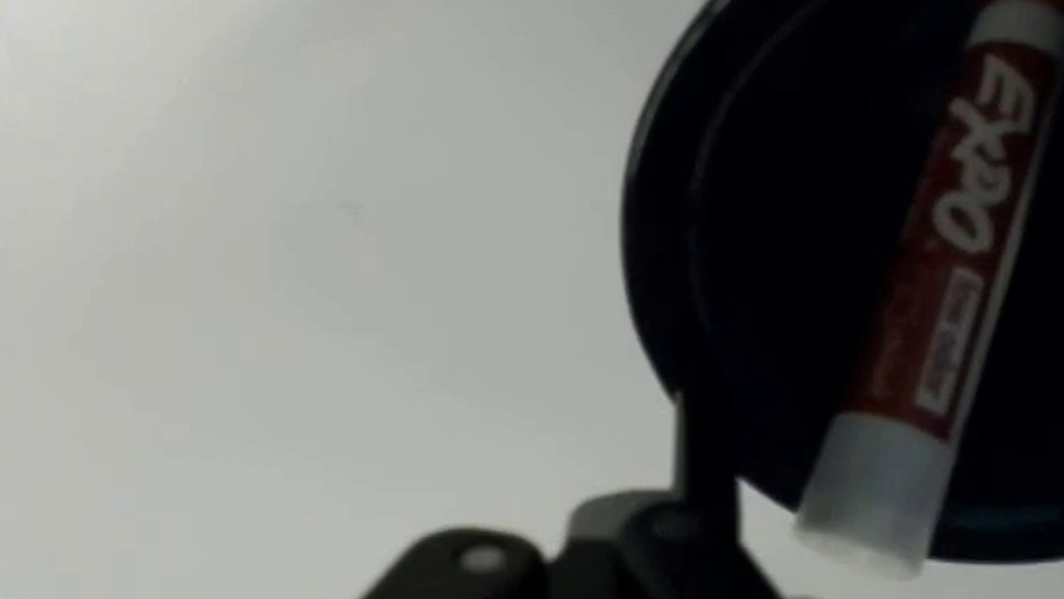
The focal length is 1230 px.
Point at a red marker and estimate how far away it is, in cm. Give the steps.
Position in the image: (952, 246)
Opposite edges: (903, 231), (1014, 263)
Size in pixels = sqrt((1014 - 903)^2 + (263 - 231)^2) = 116 px
Real size: about 1.6 cm
Depth = focal length * real size / size in pixels = 1230 * 1.6 / 116 = 17.0 cm
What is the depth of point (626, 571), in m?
0.120
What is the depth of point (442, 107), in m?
0.254
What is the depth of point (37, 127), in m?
0.263
